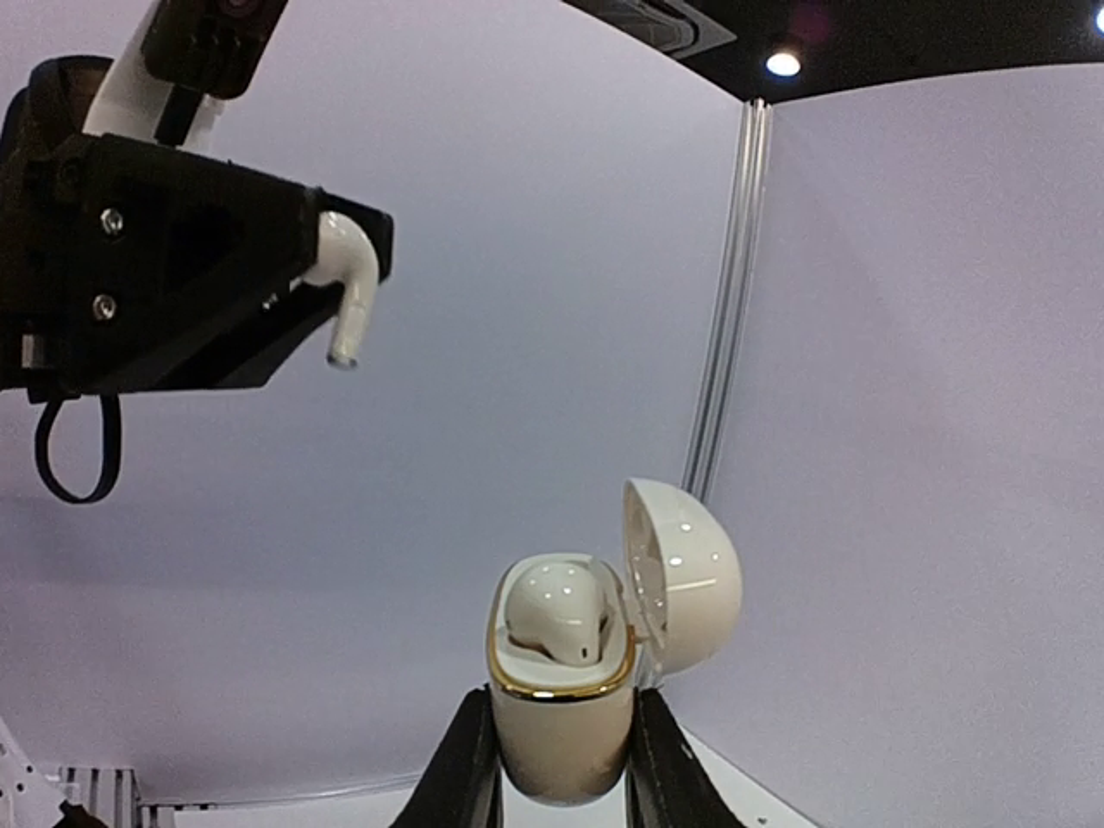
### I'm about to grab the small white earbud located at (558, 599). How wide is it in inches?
0.6in.

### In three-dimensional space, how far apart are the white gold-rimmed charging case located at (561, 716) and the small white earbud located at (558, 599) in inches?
0.7in.

